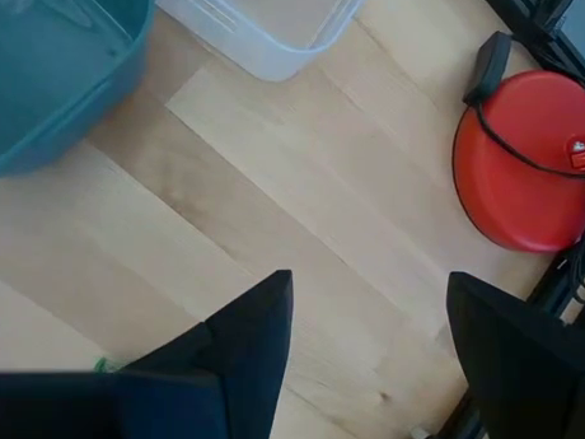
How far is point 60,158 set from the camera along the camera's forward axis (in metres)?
0.264

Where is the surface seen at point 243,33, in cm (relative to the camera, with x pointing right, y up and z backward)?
(-2.7, 10.3, -23.4)

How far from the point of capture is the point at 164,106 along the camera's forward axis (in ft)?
0.906

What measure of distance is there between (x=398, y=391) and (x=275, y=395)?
0.255m

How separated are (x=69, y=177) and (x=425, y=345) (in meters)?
0.274

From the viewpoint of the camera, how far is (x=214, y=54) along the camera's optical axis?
0.926ft

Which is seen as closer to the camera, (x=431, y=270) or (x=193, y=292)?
(x=193, y=292)

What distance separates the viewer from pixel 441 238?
31.8cm

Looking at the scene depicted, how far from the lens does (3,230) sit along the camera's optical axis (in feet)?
0.849

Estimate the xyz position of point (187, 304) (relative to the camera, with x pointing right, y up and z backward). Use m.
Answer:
(-0.068, -0.056, -0.279)

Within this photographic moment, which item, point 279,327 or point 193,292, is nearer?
point 279,327

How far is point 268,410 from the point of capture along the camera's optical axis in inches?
3.37

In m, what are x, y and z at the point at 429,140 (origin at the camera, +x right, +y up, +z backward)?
(0.108, 0.062, -0.315)

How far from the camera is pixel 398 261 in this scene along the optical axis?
0.311m

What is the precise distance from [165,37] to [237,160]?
0.297 ft

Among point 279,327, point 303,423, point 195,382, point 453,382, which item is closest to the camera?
point 195,382

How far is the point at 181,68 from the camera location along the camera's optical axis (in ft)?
0.913

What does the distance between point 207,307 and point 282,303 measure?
203 millimetres

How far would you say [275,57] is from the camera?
240mm

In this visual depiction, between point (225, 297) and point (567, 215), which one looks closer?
point (225, 297)

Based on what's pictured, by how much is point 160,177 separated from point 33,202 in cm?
7.3

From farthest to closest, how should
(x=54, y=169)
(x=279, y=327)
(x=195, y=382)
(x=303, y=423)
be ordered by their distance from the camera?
1. (x=303, y=423)
2. (x=54, y=169)
3. (x=279, y=327)
4. (x=195, y=382)

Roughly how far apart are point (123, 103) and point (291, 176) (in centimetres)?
11.6
